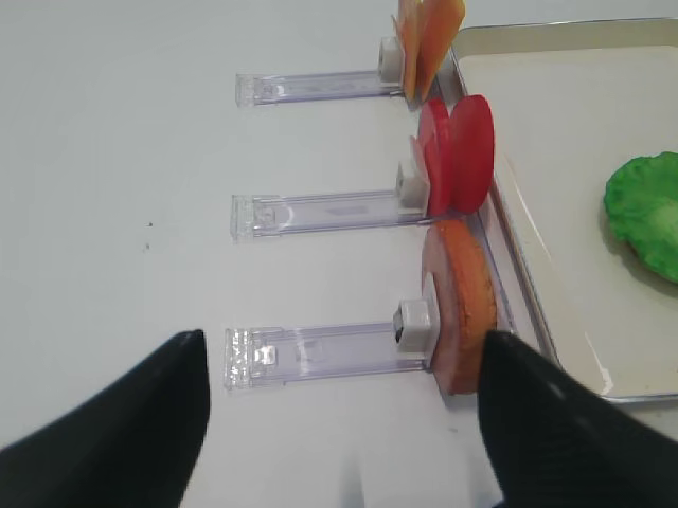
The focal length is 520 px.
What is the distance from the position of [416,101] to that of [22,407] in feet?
1.235

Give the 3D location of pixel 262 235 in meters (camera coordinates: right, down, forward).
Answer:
(-0.058, 0.004, 0.386)

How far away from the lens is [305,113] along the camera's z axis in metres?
0.463

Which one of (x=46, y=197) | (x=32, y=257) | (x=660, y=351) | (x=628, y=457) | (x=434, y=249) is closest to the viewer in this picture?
(x=628, y=457)

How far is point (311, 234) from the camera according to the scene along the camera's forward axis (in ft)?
1.269

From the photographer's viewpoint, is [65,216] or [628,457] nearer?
[628,457]

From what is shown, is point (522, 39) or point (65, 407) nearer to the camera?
point (65, 407)

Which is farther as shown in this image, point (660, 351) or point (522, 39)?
point (522, 39)

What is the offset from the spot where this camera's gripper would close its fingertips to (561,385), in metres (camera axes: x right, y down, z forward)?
(0.037, -0.001, -0.031)

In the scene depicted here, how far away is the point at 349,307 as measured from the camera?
1.151 feet

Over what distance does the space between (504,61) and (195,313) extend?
36.7 centimetres

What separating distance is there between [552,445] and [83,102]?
19.64 inches

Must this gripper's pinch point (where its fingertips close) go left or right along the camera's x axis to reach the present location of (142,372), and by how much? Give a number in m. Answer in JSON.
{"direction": "left", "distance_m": 0.037}

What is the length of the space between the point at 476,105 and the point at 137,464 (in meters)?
0.315

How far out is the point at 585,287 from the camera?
14.16 inches

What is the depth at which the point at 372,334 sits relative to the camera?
33.8cm

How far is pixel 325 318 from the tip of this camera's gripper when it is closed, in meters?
0.227

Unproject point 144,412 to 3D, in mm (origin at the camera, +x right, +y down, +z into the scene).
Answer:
(-32, 30, 85)

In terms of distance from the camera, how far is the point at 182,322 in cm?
34.5

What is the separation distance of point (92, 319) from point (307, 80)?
0.915 ft

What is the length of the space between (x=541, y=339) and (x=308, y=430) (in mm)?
158

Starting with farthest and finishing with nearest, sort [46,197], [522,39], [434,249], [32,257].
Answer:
[522,39] > [46,197] > [32,257] > [434,249]

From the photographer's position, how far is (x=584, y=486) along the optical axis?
0.073m

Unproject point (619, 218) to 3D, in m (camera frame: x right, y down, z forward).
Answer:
(0.196, -0.008, 0.367)

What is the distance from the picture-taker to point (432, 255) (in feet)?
0.981

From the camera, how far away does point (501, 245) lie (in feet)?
1.245

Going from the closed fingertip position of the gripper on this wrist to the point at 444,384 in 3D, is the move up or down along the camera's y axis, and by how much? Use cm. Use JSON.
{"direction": "down", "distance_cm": 5.7}
